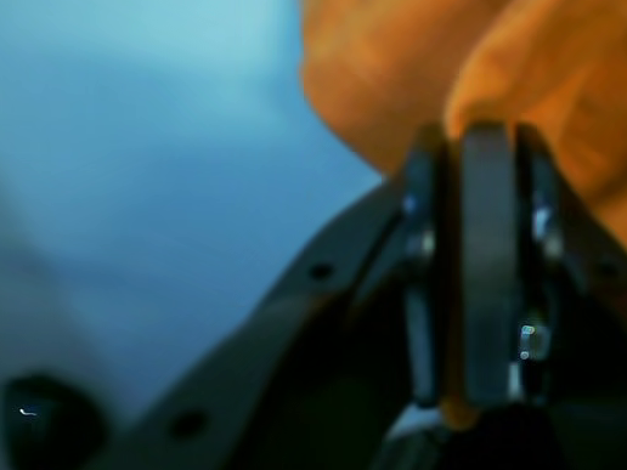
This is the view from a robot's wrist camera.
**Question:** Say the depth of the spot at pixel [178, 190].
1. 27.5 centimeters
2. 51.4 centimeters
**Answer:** 1.

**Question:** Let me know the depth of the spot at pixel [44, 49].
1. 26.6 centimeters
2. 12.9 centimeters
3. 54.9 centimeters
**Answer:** 1.

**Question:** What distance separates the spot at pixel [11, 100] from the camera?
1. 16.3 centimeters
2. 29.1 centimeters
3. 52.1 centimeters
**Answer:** 2.

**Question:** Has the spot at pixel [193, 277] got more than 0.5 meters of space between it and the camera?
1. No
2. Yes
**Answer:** 1.

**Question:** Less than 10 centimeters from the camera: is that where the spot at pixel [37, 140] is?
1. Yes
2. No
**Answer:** 2.

